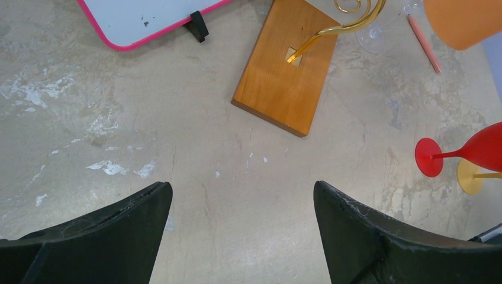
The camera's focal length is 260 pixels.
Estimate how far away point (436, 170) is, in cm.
47.9
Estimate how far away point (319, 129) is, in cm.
40.2
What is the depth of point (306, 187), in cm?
37.8
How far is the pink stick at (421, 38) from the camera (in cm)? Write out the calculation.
Actual span: about 13.8 cm
Edges: (408, 14), (440, 72)
Span in the image = sqrt((440 - 408)^2 + (72 - 14)^2) = 66 px
Distance = focal length * actual span / span in the image = 260 * 13.8 / 66 = 54.4 cm
